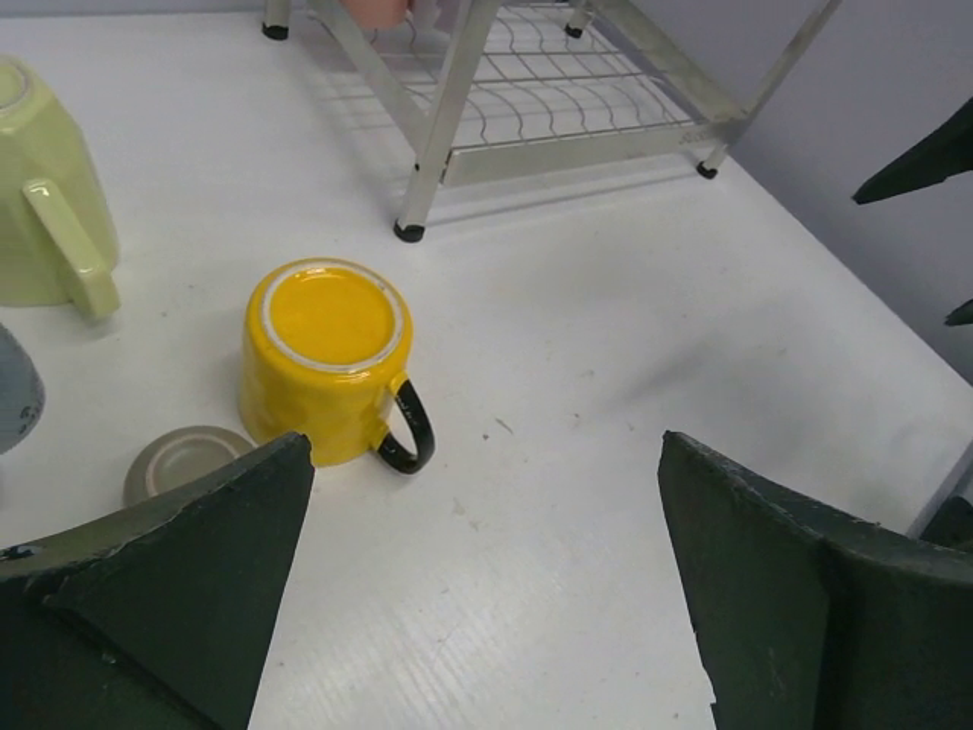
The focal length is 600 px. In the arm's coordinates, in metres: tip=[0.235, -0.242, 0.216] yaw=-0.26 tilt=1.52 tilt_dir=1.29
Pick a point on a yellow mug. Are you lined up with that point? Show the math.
Yellow mug: at (329, 326)
Where the gripper would land if it went straight down: (359, 627)
Error right in the image ≈ -0.045 m
Error up in the image ≈ 0.118 m
Image right, in the arm's axes = (cos(yaw), sin(yaw)) = (cos(-0.26), sin(-0.26)) = (0.966, -0.257)
Image up, in the arm's axes = (-sin(yaw), cos(yaw)) = (0.257, 0.966)
Move = error right × image right + error up × image up = -0.045 × (0.966, -0.257) + 0.118 × (0.257, 0.966) = (-0.013, 0.126) m
Target = tip + move = (0.235, -0.242) + (-0.013, 0.126) = (0.222, -0.116) m
Length of the move = √((-0.013)² + 0.126²) = 0.127 m
Lined up (within 0.02 m)? 0.127 ≥ 0.02, so no
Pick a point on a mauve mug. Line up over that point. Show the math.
Mauve mug: at (22, 388)
Where the gripper would land if it went straight down: (359, 627)
Error right in the image ≈ -0.179 m
Error up in the image ≈ 0.086 m
Image right, in the arm's axes = (cos(yaw), sin(yaw)) = (cos(-0.26), sin(-0.26)) = (0.966, -0.257)
Image up, in the arm's axes = (-sin(yaw), cos(yaw)) = (0.257, 0.966)
Move = error right × image right + error up × image up = -0.179 × (0.966, -0.257) + 0.086 × (0.257, 0.966) = (-0.151, 0.129) m
Target = tip + move = (0.235, -0.242) + (-0.151, 0.129) = (0.084, -0.113) m
Length of the move = √((-0.151)² + 0.129²) = 0.199 m
Lined up before moving (within 0.02 m)? 0.199 ≥ 0.02, so no
